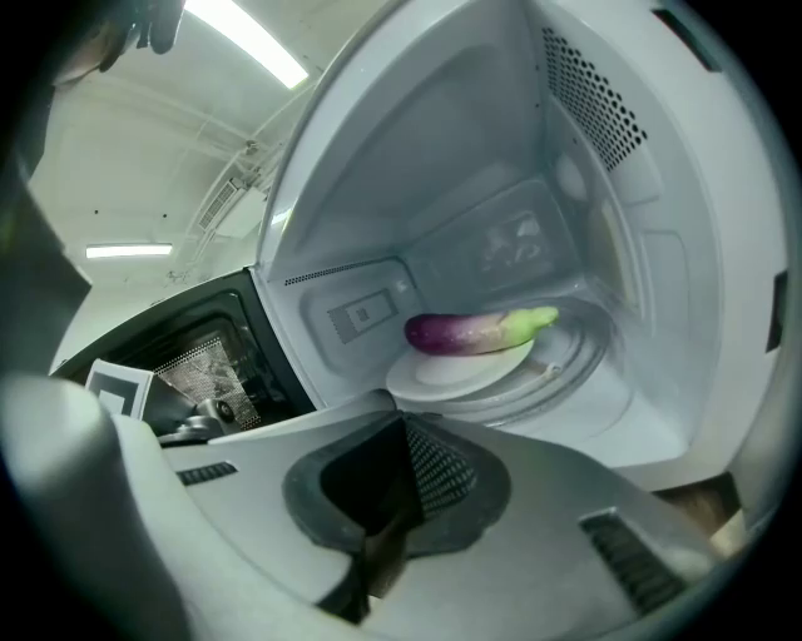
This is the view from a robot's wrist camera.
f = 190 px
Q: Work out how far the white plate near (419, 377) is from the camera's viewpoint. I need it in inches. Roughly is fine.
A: 7 inches, roughly.
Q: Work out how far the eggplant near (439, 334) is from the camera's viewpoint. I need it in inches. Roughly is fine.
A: 7 inches, roughly.
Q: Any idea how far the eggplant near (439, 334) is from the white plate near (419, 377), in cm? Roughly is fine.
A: Estimated: 4 centimeters.
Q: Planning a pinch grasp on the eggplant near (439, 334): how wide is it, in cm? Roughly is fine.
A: I'd put it at 3 centimeters.
